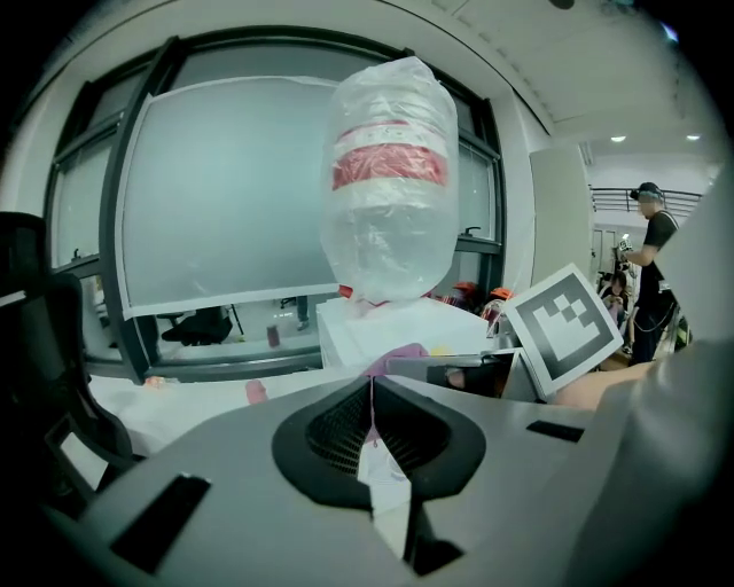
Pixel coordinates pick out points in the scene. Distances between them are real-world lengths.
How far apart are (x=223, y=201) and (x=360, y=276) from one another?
32.02 inches

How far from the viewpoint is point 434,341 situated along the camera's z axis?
24.0 centimetres

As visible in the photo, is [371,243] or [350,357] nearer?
[350,357]

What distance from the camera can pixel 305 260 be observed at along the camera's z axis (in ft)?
2.592

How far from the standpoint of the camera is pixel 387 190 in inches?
8.54

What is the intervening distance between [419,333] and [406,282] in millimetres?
78

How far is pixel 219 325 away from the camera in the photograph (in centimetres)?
117.7

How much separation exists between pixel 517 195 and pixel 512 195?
0.168 feet

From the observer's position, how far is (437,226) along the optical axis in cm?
24.8

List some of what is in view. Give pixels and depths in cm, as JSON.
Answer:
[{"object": "dispenser", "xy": [391, 333], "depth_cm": 25.1}]

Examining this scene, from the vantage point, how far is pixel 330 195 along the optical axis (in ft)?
0.855

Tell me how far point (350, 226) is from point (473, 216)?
1.299 m

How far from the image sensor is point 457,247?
3.489ft

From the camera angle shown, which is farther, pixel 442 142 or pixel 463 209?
pixel 463 209

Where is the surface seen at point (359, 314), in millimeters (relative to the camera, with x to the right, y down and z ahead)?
(-17, 40, 311)

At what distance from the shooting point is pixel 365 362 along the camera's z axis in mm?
203

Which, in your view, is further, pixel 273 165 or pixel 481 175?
pixel 481 175

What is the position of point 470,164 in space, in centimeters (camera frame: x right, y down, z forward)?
(79.0, -99.8, 104.4)
